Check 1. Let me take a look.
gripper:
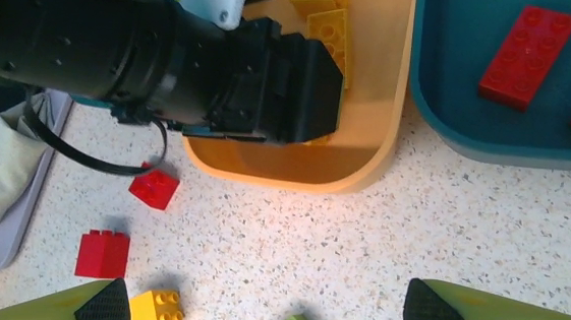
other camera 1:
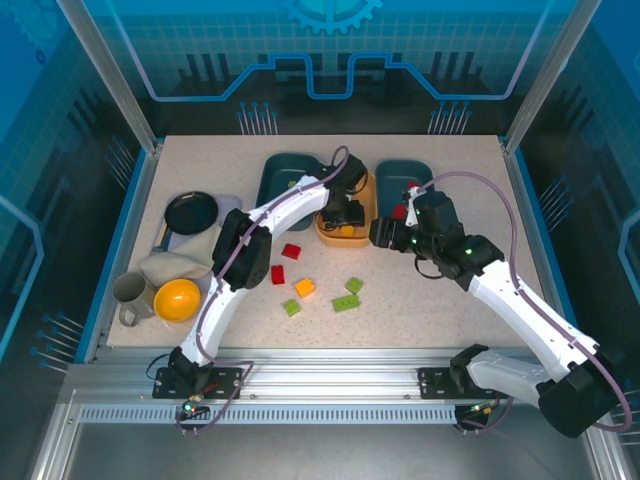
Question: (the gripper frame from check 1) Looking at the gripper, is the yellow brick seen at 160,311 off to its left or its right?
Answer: left

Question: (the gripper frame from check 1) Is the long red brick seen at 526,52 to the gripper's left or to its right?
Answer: right

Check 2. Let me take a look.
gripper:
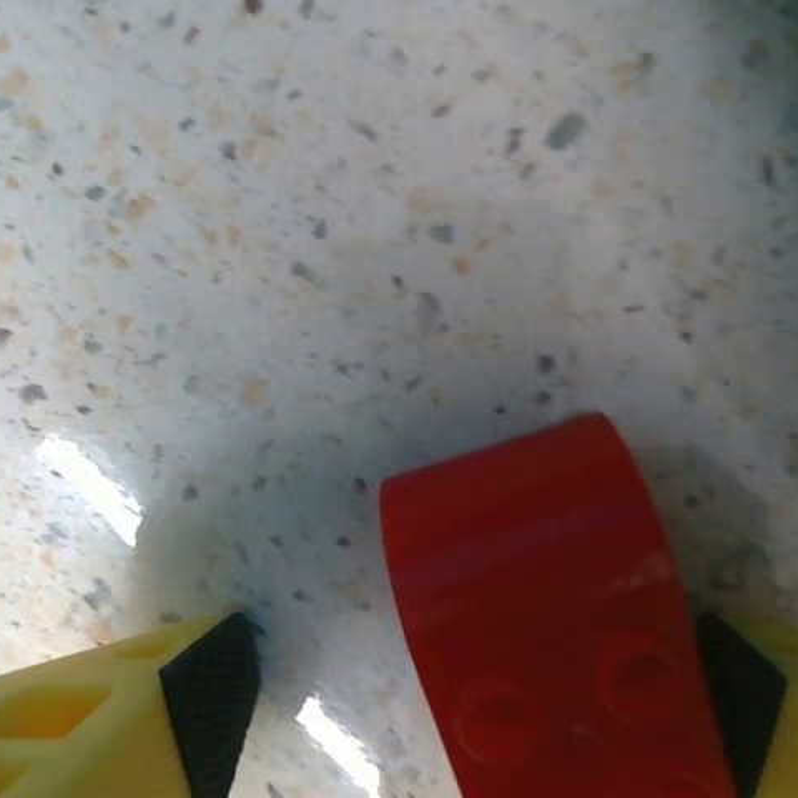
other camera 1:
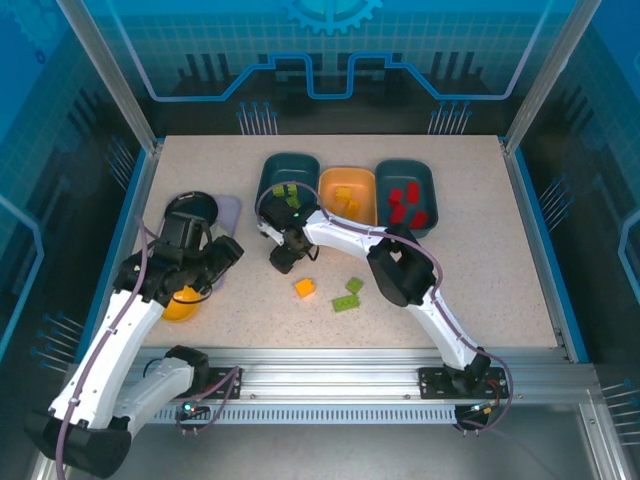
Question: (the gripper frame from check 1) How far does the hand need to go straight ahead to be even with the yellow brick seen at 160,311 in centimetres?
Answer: 15.9

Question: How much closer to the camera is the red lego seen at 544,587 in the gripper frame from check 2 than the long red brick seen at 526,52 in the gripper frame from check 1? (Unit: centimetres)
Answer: 18.2

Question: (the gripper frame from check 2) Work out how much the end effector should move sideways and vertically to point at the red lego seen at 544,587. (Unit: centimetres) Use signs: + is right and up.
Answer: 0.8, 2.1

